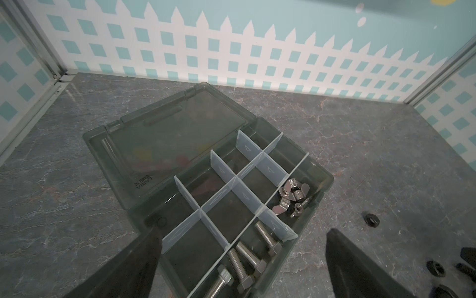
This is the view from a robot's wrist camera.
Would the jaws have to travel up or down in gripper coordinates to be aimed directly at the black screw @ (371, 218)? down
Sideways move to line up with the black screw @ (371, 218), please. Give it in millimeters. right 254 millimeters
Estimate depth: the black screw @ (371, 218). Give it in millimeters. 322 millimeters
